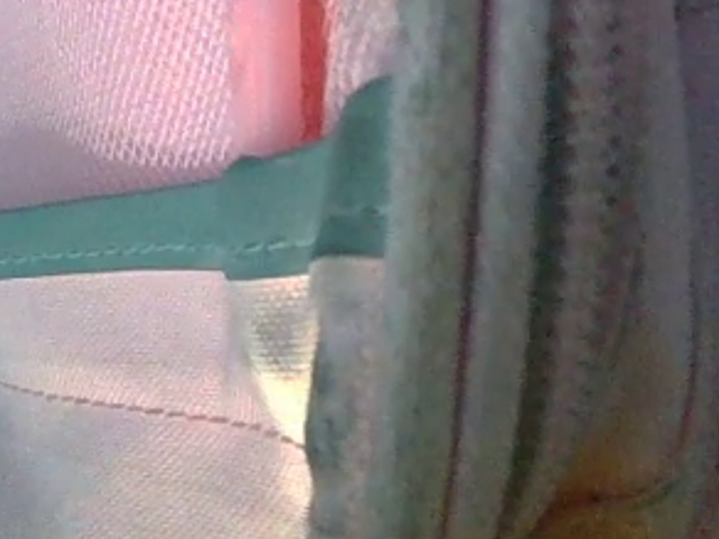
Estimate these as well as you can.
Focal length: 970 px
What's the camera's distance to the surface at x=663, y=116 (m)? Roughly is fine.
Approx. 0.07 metres.

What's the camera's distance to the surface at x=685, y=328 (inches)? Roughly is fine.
Approx. 3 inches.

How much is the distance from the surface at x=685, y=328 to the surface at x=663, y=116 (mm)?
Approx. 16 millimetres.

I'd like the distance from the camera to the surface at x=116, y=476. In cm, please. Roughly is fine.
Approx. 12 centimetres.

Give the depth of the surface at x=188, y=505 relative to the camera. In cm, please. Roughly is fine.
Approx. 11 centimetres.

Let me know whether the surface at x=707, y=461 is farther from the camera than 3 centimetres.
Yes.

